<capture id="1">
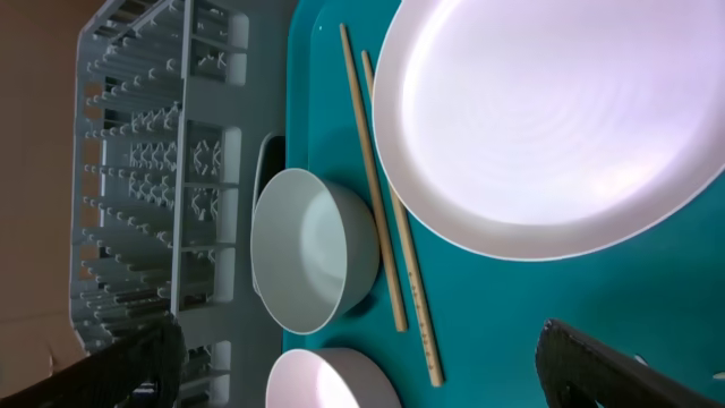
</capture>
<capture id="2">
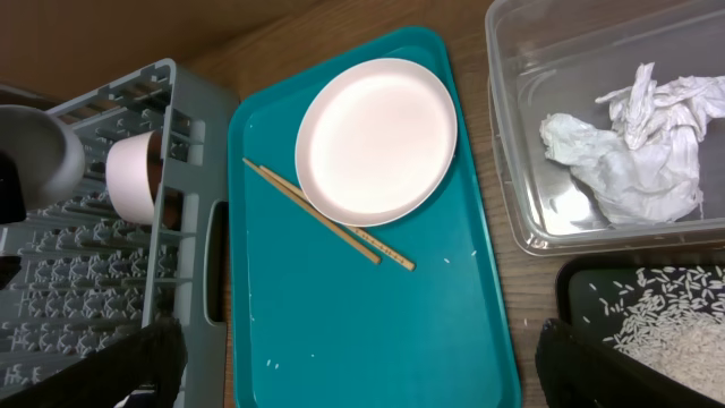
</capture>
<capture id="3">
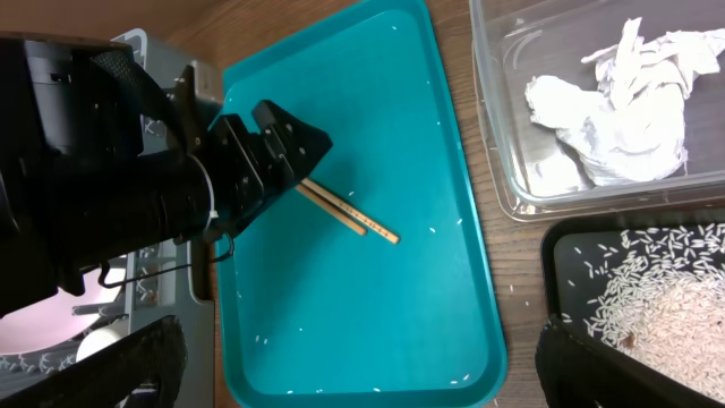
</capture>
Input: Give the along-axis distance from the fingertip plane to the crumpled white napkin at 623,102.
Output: around 19.6 cm
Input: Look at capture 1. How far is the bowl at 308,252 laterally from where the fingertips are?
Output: left: 4.6 cm
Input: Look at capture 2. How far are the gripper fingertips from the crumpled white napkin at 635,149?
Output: around 27.7 cm
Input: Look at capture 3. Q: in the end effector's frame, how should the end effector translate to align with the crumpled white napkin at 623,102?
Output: right: 18.8 cm / up: 2.8 cm
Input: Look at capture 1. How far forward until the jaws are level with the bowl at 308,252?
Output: around 20.8 cm
